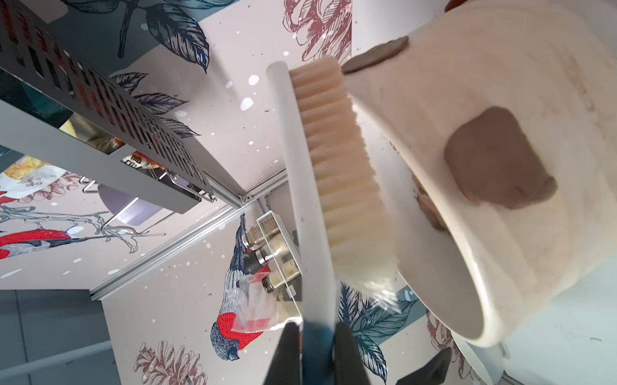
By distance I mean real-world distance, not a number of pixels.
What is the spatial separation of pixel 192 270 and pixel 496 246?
36.47 inches

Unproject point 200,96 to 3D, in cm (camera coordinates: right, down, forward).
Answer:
(-20.8, -17.5, 53.1)

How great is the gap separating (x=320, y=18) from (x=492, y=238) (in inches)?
19.73

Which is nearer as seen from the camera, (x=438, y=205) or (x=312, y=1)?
(x=438, y=205)

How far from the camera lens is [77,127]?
25.8cm

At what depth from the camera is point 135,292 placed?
902 mm

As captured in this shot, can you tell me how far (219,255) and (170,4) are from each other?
68.6 centimetres

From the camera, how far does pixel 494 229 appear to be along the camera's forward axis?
0.119 meters

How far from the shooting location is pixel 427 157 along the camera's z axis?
0.123 metres

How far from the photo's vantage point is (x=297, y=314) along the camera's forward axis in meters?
0.737

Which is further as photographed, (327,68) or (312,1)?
(312,1)

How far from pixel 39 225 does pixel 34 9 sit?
1.424 feet

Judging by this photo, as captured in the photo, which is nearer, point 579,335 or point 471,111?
point 471,111

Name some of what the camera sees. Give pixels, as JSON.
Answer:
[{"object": "white brush", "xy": [329, 176]}]

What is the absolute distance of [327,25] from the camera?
519mm

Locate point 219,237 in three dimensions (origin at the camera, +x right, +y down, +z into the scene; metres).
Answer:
(-0.290, 0.136, 0.918)

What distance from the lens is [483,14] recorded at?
147 mm

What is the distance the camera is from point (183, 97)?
51.6 centimetres
